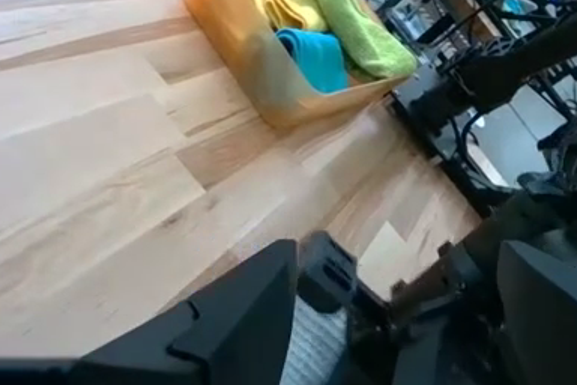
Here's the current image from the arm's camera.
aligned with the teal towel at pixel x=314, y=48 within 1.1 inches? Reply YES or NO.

NO

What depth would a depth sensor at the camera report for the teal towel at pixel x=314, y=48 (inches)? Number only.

19.1

